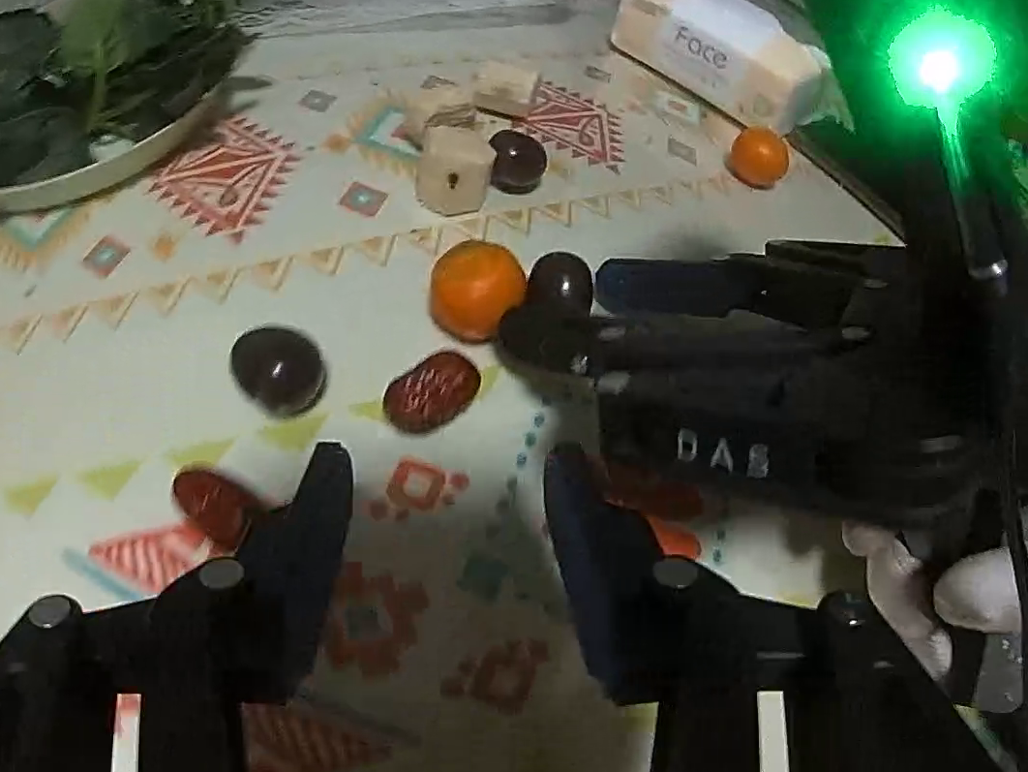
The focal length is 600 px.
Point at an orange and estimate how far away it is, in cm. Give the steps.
Position in the image: (479, 279)
Opposite edges: (442, 328), (505, 248)
Apparent size = √((505 - 442)² + (328 - 248)²) = 102 px
True size ≈ 3.3 cm
Depth = focal length × true size / apparent size = 600 × 3.3 / 102 = 19.4 cm
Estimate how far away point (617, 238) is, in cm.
25.3
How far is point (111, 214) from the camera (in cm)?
23.0
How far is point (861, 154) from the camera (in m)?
0.332
